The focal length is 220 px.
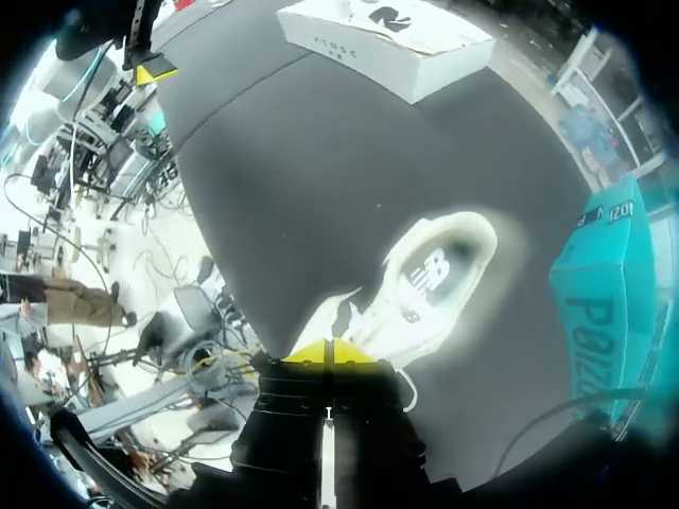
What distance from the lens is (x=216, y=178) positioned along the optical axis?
0.318 metres

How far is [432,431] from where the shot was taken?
0.762ft

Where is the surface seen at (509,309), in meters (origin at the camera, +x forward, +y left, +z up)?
(0.236, -0.249, -0.073)

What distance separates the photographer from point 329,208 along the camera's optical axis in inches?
11.22

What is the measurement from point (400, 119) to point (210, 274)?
45.43 inches

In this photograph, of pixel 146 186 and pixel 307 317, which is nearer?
pixel 307 317

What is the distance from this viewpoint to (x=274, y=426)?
55mm

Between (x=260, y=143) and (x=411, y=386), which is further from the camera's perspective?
(x=260, y=143)

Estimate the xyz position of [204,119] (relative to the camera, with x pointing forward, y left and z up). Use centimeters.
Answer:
(34.5, 26.7, 28.7)

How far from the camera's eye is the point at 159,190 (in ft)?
4.133

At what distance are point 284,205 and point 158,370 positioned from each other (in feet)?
3.563

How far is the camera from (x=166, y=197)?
4.110 feet

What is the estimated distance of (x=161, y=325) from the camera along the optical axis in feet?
2.570

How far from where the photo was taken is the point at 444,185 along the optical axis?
0.267 metres

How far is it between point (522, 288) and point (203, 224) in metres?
0.497

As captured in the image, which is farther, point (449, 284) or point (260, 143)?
point (260, 143)

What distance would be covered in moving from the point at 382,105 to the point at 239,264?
1.076ft

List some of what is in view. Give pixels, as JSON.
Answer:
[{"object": "teal box", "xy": [605, 287]}, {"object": "white shoebox", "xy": [414, 58]}]
